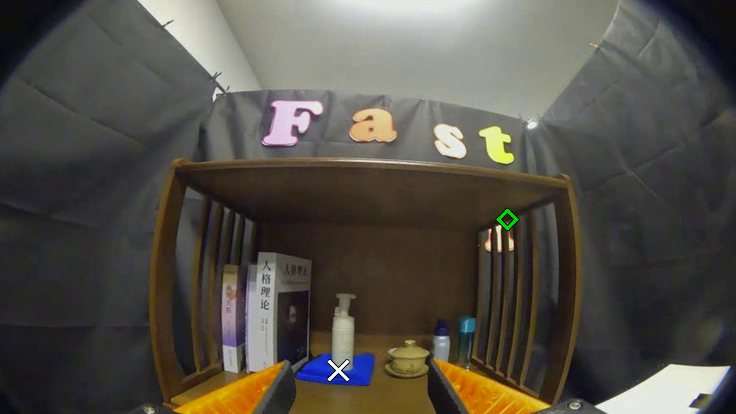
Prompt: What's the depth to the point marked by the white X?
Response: Somewhere near 43.0 cm.

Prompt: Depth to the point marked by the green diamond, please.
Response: I'd estimate 49.3 cm.

